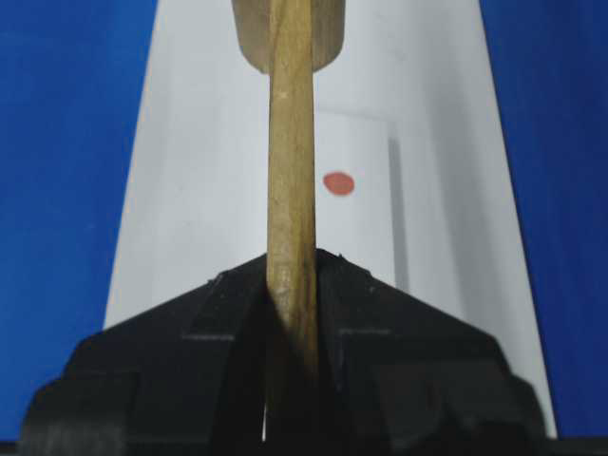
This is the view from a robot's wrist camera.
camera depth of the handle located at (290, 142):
0.13 meters
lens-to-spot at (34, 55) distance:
0.35 meters
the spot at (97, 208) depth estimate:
0.31 meters
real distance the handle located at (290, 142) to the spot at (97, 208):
0.21 meters
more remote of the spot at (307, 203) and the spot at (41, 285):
The spot at (41, 285)
